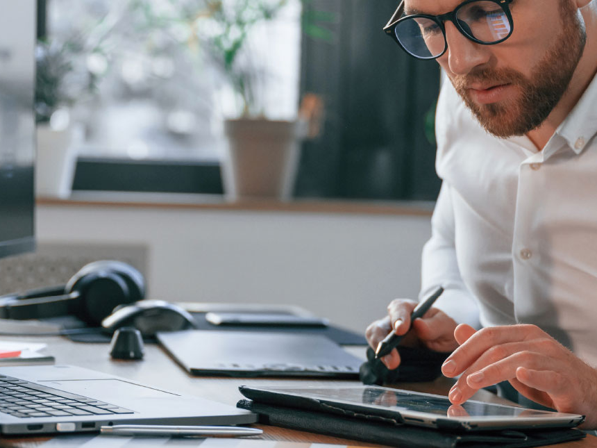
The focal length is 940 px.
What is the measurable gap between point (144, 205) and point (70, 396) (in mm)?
1487

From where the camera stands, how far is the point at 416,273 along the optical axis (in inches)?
95.0

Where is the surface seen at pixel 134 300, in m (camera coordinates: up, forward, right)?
(-0.13, 1.62, -0.28)

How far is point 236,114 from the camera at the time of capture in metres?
2.45

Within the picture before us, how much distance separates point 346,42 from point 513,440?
6.49 feet

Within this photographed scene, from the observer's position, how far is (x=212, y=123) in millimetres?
2684

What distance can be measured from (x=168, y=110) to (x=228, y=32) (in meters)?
0.33

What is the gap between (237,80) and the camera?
8.16ft

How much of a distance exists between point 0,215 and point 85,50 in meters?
1.30

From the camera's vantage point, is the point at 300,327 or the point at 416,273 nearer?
the point at 300,327

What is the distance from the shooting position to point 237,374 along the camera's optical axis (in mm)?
1145

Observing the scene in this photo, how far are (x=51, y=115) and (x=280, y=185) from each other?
2.07 ft

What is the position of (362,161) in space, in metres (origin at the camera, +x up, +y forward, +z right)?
(0.18, 2.69, 0.18)

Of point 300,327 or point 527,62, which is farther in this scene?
point 300,327

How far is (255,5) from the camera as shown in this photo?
8.19 feet

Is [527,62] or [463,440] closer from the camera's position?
[463,440]

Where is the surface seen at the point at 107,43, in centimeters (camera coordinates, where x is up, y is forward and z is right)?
(50, 262, -53)

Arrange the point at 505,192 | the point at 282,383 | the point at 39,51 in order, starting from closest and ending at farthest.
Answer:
the point at 282,383 → the point at 505,192 → the point at 39,51

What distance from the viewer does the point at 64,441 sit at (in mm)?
780

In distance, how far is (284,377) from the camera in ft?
3.78

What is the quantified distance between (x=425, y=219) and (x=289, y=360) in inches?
48.5

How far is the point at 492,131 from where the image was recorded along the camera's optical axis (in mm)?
1237

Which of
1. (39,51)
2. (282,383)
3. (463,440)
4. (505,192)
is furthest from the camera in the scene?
(39,51)
